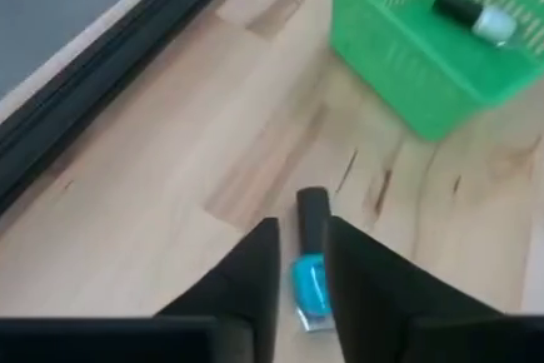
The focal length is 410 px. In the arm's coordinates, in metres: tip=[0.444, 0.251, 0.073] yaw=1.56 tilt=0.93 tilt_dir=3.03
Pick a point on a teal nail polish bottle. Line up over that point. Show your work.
Teal nail polish bottle: at (312, 284)
Going straight down, the gripper lands at: (269, 301)
Gap right in the picture ≈ 0.018 m
Gap up in the picture ≈ 0.005 m
Picture right, in the arm's axes = (cos(yaw), sin(yaw)) = (cos(1.56), sin(1.56)) = (0.011, 1.000)
Picture up, in the arm's axes = (-sin(yaw), cos(yaw)) = (-1.000, 0.011)
Move = gap right × picture right + gap up × picture up = 0.018 × (0.011, 1.000) + 0.005 × (-1.000, 0.011) = (-0.005, 0.018) m
New position = tip + move = (0.444, 0.251) + (-0.005, 0.018) = (0.439, 0.269) m
Distance to move = √((-0.005)² + 0.018²) = 0.019 m
Lined up before the move (within 0.02 m)? 0.019 < 0.02, so yes
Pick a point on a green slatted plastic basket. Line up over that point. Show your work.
Green slatted plastic basket: at (415, 69)
Going straight down, the gripper lands at: (269, 301)
Gap right in the picture ≈ 0.069 m
Gap up in the picture ≈ 0.103 m
Picture right, in the arm's axes = (cos(yaw), sin(yaw)) = (cos(1.56), sin(1.56)) = (0.011, 1.000)
Picture up, in the arm's axes = (-sin(yaw), cos(yaw)) = (-1.000, 0.011)
Move = gap right × picture right + gap up × picture up = 0.069 × (0.011, 1.000) + 0.103 × (-1.000, 0.011) = (-0.102, 0.070) m
New position = tip + move = (0.444, 0.251) + (-0.102, 0.070) = (0.342, 0.321) m
Distance to move = √((-0.102)² + 0.070²) = 0.124 m
Lined up before the move (within 0.02 m)? 0.124 ≥ 0.02, so no
